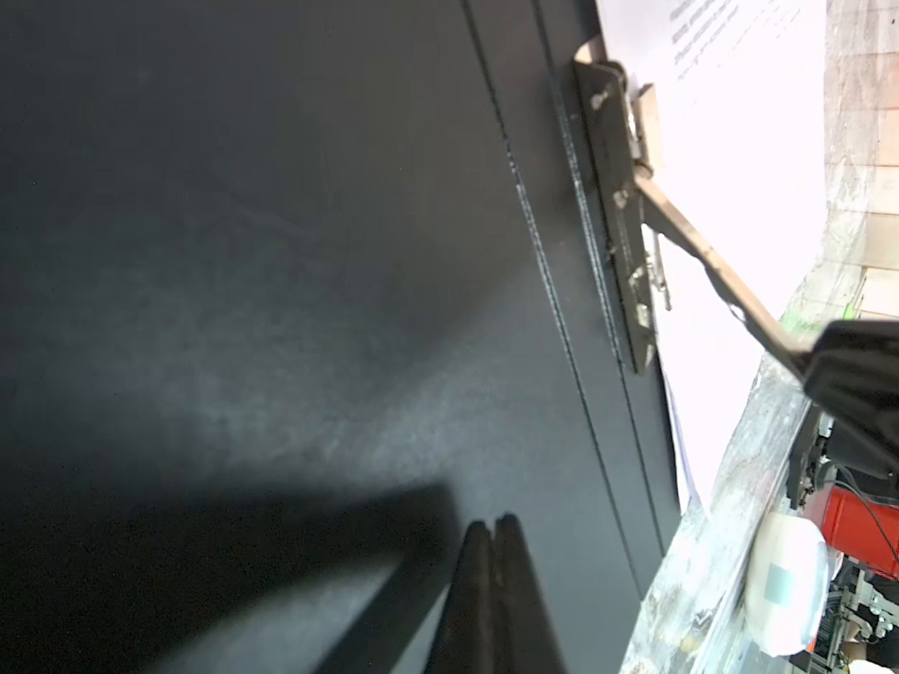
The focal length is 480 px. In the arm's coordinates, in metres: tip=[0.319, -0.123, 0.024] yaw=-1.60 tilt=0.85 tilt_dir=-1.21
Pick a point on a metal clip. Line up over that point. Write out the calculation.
Metal clip: pixel (618, 213)
Going straight down, the gripper lands at: (461, 528)
Error right in the picture ≈ 0.043 m
Error up in the picture ≈ 0.058 m
Picture right, in the arm's axes = (cos(yaw), sin(yaw)) = (cos(-1.60), sin(-1.60)) = (-0.029, -1.000)
Picture up, in the arm's axes = (-sin(yaw), cos(yaw)) = (1.000, -0.029)
Move = error right × picture right + error up × picture up = 0.043 × (-0.029, -1.000) + 0.058 × (1.000, -0.029) = (0.057, -0.045) m
New position = tip + move = (0.319, -0.123) + (0.057, -0.045) = (0.376, -0.168) m
Distance to move = √(0.057² + (-0.045)²) = 0.073 m
Lined up already (within 0.02 m)? 0.073 ≥ 0.02, so no
